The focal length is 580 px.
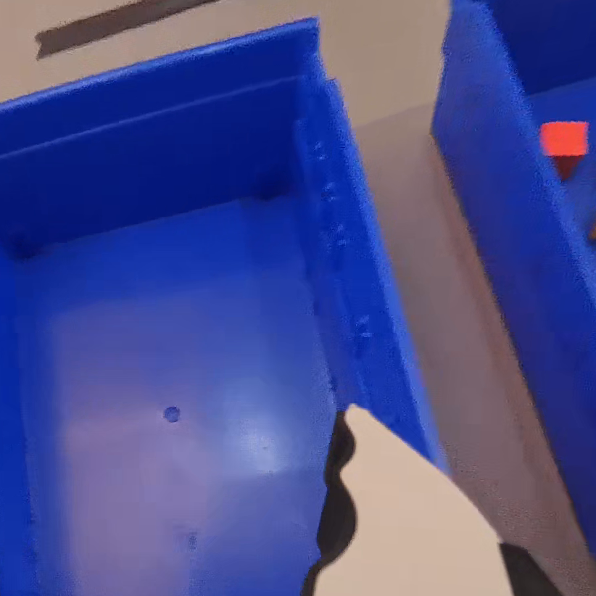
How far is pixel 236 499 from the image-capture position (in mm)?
306

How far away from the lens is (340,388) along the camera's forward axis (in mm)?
322

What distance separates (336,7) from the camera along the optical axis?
46.3 centimetres

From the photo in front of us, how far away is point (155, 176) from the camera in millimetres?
358

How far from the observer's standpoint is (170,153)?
0.349 m

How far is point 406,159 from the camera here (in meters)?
0.409

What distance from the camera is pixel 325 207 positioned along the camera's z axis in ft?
1.042

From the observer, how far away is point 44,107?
0.987ft
